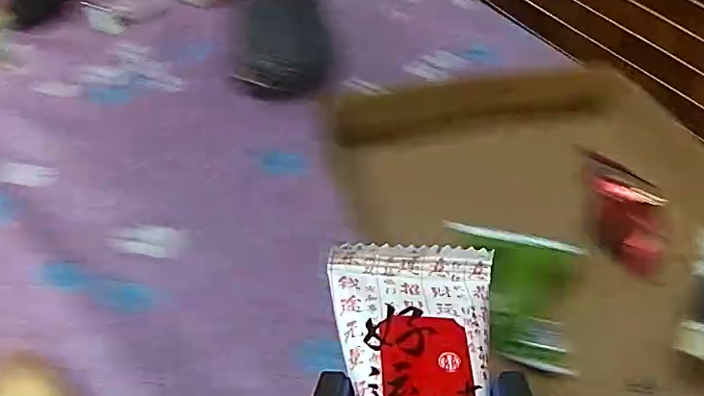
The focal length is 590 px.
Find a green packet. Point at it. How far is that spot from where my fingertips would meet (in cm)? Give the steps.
Where the fingertips would meet: pixel (421, 387), depth ≈ 13.1 cm
Green packet: pixel (530, 275), depth ≈ 24.1 cm
Ahead = object depth - fingertip depth = 24.1 - 13.1 = 11.0 cm
Right of the fingertips ≈ 4.5 cm
Down from the fingertips ≈ -1.8 cm
Straight-line distance = √(ahead² + right² + down²) = √(11.0² + 4.5² + (-1.8)²) = 12.0 cm
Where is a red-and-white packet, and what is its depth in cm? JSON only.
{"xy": [413, 309], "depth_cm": 12.8}
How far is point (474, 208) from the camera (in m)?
0.32
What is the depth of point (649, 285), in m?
0.29
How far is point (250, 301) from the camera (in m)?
0.26
